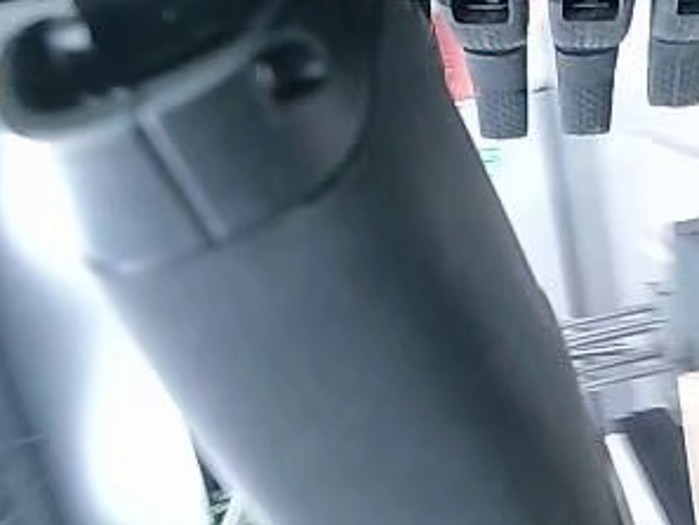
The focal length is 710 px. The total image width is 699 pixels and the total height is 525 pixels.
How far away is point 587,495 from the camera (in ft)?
0.271

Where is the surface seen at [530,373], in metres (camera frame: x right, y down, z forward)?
(0.019, 0.012, 0.075)

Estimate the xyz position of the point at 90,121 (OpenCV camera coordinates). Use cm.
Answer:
(-1.8, -1.1, 5.6)

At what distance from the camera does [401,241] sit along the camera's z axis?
62 mm

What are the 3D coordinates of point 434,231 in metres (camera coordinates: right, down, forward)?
(0.008, -0.003, 0.064)

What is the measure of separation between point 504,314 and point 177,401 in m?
0.032

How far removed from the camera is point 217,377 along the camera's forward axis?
67 millimetres

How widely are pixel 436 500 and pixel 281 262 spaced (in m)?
0.030

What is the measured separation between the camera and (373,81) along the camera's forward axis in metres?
0.058

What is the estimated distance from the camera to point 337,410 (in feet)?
0.222

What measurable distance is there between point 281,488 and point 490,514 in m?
0.021

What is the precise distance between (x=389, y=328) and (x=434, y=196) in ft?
0.041

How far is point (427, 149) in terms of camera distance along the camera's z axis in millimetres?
63

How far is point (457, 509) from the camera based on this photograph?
7.4 centimetres

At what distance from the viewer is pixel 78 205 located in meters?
0.058

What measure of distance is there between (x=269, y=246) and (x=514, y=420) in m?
0.032

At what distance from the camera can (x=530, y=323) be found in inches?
2.96
